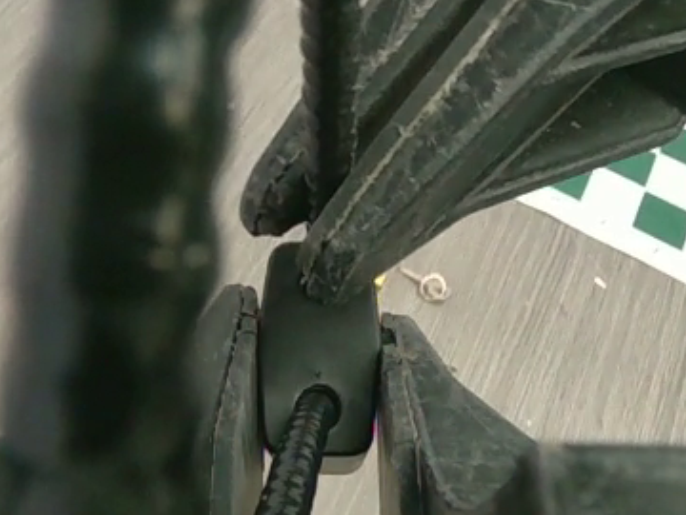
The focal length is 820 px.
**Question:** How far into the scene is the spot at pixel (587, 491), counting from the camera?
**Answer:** 3.4 cm

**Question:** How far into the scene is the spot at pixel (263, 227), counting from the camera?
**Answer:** 10.2 cm

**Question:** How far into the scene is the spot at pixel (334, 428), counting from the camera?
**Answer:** 11.1 cm

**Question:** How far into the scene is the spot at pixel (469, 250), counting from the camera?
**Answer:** 52.8 cm

